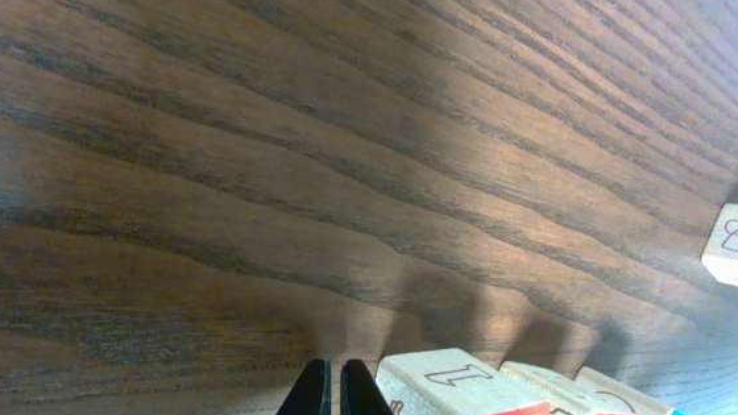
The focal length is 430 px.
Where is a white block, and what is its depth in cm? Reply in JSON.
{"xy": [726, 257], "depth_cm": 18.6}
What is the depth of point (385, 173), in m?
0.101
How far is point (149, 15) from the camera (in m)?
0.072
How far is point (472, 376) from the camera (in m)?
0.107
